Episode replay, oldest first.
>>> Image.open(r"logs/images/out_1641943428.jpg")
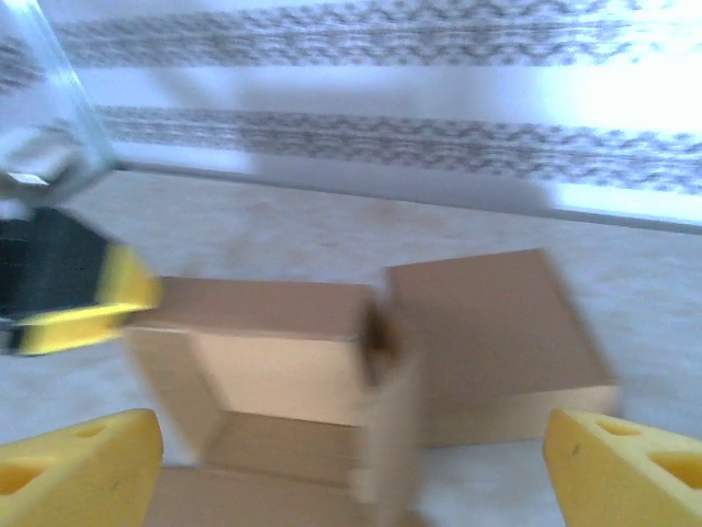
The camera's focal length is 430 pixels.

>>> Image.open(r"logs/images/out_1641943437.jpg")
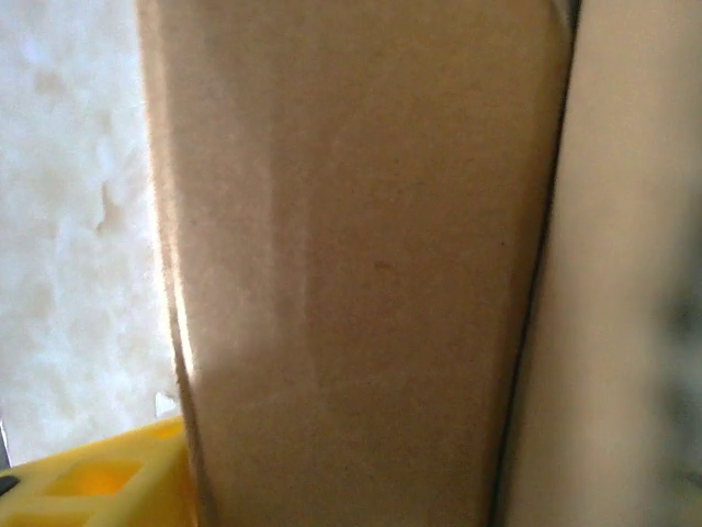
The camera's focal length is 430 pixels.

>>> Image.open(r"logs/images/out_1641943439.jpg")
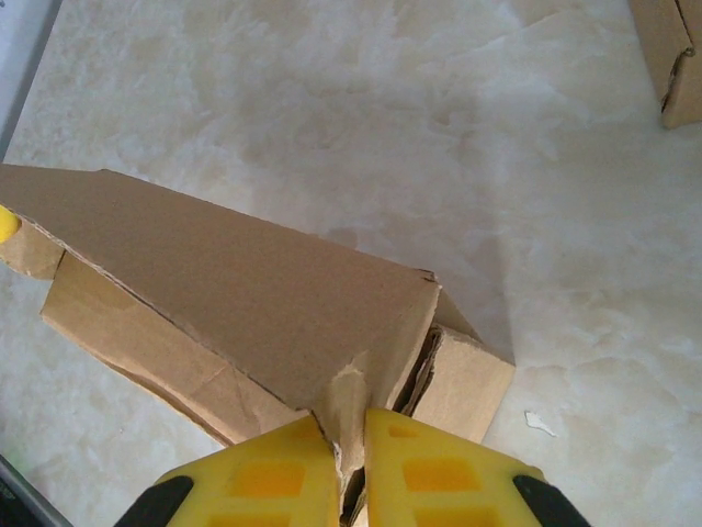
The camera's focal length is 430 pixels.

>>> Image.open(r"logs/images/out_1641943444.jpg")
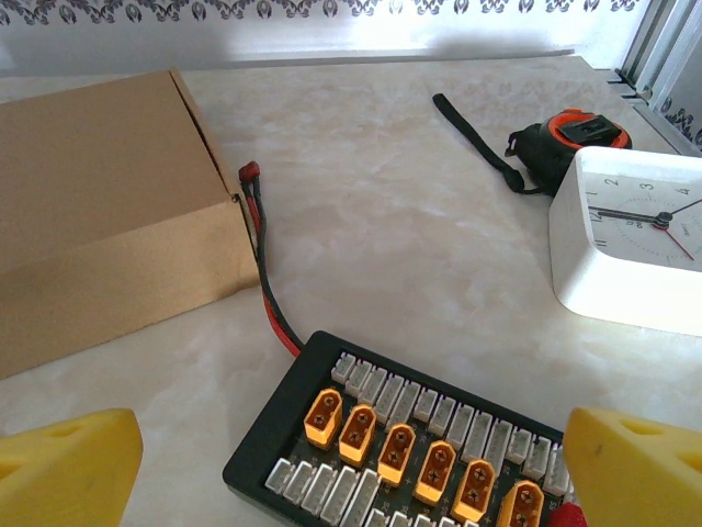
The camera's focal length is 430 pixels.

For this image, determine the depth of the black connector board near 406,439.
14.3 centimetres

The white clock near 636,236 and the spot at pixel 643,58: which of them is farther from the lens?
the spot at pixel 643,58

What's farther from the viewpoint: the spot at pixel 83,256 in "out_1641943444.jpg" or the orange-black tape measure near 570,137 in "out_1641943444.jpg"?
the orange-black tape measure near 570,137 in "out_1641943444.jpg"

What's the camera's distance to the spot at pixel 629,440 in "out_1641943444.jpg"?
7.4 centimetres

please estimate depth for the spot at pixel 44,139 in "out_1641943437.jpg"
20.3 centimetres

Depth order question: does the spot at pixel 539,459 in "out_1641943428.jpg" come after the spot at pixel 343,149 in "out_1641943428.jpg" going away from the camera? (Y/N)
N

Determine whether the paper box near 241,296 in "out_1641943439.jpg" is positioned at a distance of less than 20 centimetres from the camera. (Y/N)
Y

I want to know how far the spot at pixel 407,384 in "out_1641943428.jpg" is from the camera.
22.7 centimetres

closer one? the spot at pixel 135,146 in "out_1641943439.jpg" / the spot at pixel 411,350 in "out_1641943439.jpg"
the spot at pixel 411,350 in "out_1641943439.jpg"

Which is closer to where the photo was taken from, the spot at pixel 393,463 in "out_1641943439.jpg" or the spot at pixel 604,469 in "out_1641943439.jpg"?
the spot at pixel 393,463 in "out_1641943439.jpg"

